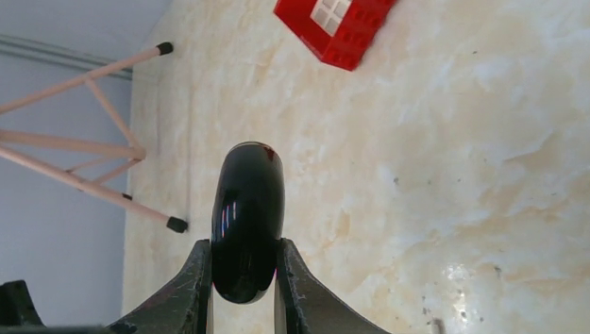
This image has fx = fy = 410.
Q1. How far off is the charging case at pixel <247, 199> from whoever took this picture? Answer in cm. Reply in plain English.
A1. Close to 13 centimeters.

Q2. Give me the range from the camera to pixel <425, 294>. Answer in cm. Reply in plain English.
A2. About 25 centimeters.

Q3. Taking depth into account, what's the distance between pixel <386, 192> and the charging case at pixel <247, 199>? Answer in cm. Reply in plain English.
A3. Somewhere around 17 centimeters.

